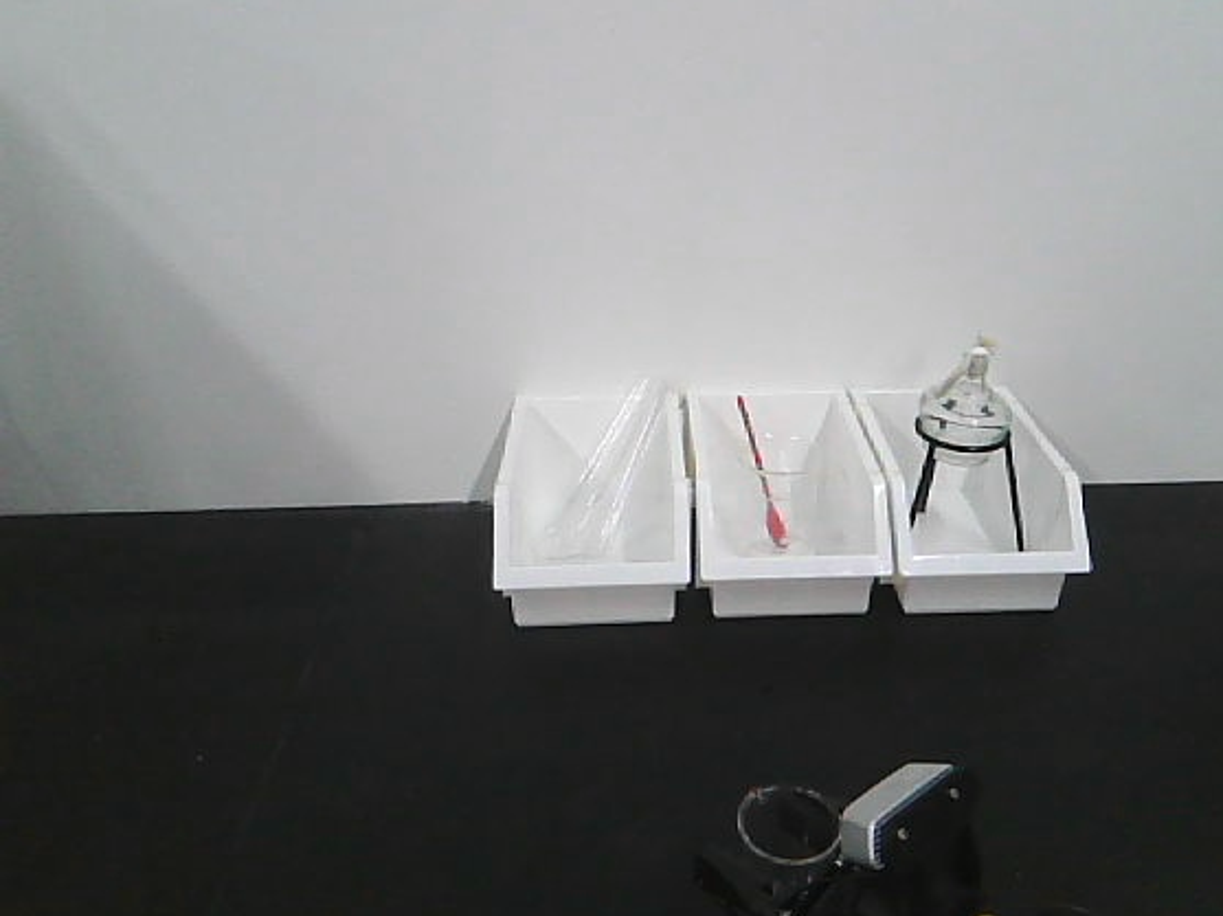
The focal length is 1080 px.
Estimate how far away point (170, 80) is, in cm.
89.3
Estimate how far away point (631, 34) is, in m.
0.903
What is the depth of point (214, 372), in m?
1.004
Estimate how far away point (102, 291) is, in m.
0.960
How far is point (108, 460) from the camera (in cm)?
102.8
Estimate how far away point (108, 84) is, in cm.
89.0
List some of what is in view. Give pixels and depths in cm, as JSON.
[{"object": "red glass dropper", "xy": [776, 523], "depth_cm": 98.8}, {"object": "black metal tripod stand", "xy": [927, 466], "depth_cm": 105.0}, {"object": "small beaker in bin", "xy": [789, 495], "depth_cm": 99.8}, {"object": "clear glass tubes", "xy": [585, 519], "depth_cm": 101.1}]
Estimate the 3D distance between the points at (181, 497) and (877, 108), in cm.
75.3
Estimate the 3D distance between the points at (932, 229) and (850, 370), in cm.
15.1
